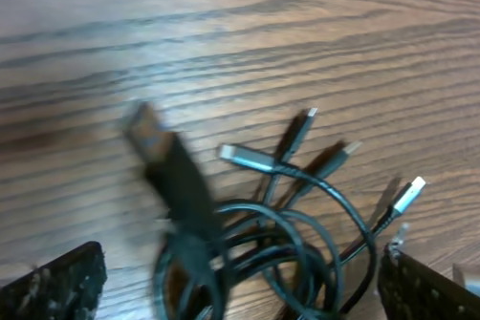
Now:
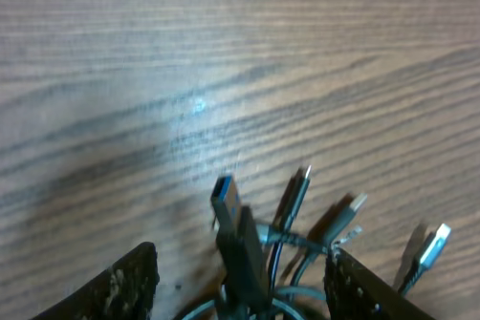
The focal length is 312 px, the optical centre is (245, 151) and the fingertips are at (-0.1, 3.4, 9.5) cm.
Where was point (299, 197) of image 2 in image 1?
[300, 135]
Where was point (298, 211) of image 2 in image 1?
[299, 148]
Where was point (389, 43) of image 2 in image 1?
out of view
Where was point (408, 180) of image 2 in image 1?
[395, 135]
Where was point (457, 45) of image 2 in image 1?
[459, 13]
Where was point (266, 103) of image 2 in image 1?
[281, 38]
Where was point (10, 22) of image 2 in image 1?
out of view
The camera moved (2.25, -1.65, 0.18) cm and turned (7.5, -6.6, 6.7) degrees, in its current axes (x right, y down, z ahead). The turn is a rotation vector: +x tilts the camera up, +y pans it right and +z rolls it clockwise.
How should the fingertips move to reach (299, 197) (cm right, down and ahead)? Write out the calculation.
Same point in image 1: (300, 135)
Lens distortion: small
Without the rotation = (300, 135) rotated by (-7.5, 6.6, -6.7) degrees = (338, 167)
Shift in x = 338 - 299 = 39 px
Pixels from centre = 338 - 245 = 93 px
Depth = (focal length × move right - pixels from centre × move ahead) / shift = (312 × 2.25 - 93 × 0.18) / 39 = (702 - 16.74) / 39 = 685.26 / 39 = 17.6 cm
Right of the camera = (x - centre x) × depth / focal length = (299 - 245) × 17.6 / 312 = 3.0 cm
Down from the camera = (y - centre y) × depth / focal length = (197 - 151) × 17.6 / 312 = 2.6 cm
Offset = (right, down, depth) - fingertips = (3.0, 2.6, 17.6) - (-0.1, 3.4, 9.5) = (3.1, -0.8, 8.1) cm
Between the fingers? no
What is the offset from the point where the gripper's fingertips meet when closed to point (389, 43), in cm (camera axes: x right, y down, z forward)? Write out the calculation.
Same point in image 1: out of view, so can't triangulate
Depth ≈ 20.5 cm
Right of the camera = (x - centre x) × depth / focal length = (389 - 245) × 20.5 / 312 = 9.5 cm
Down from the camera = (y - centre y) × depth / focal length = (43 - 151) × 20.5 / 312 = -7.1 cm
Offset = (right, down, depth) - fingertips = (9.5, -7.1, 20.5) - (-0.1, 3.4, 9.5) = (9.6, -10.5, 11.0) cm
Between the fingers? no
